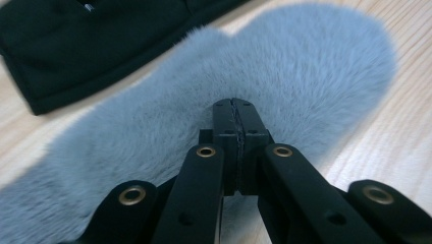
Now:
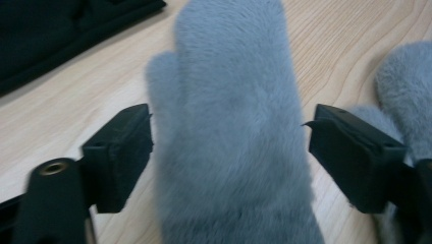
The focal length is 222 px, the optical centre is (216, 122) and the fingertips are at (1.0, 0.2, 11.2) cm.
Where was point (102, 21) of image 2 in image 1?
[213, 1]
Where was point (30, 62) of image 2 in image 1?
[142, 48]
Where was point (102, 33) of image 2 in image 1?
[212, 14]
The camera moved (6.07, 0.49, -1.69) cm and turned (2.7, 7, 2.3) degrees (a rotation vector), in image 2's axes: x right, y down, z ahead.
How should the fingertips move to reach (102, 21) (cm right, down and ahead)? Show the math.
In image 1: (213, 1)
Lens distortion: small
With the camera's turn undone = (213, 1) rotated by (-2.7, -7, -2.3) degrees = (181, 14)
Shift in x = 181 - 102 = 79 px
Pixels from centre = 181 - 216 = -35 px
Depth = (focal length × move right - pixels from centre × move ahead) / shift = (222 × 6.07 - (-35) × (-1.69)) / 79 = (1347.54 - 59.15) / 79 = 1288.39 / 79 = 16.3 cm
Right of the camera = (x - centre x) × depth / focal length = (102 - 216) × 16.3 / 222 = -8.4 cm
Down from the camera = (y - centre y) × depth / focal length = (21 - 122) × 16.3 / 222 = -7.4 cm
Offset = (right, down, depth) - fingertips = (-8.4, -7.4, 16.3) - (1.0, 0.2, 11.2) = (-9.4, -7.6, 5.1) cm
Between the fingers? no
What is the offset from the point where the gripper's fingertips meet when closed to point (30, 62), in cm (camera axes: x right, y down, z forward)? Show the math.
In image 1: (142, 48)
Lens distortion: small
With the camera's turn undone = (142, 48) rotated by (-2.7, -7, -2.3) degrees = (109, 60)
Shift in x = 109 - 30 = 79 px
Pixels from centre = 109 - 216 = -107 px
Depth = (focal length × move right - pixels from centre × move ahead) / shift = (222 × 6.07 - (-107) × (-1.69)) / 79 = (1347.54 - 180.83) / 79 = 1166.71 / 79 = 14.8 cm
Right of the camera ≈ -12.6 cm
Down from the camera ≈ -4.0 cm
Offset = (right, down, depth) - fingertips = (-12.6, -4.0, 14.8) - (1.0, 0.2, 11.2) = (-13.6, -4.2, 3.6) cm
Between the fingers? no
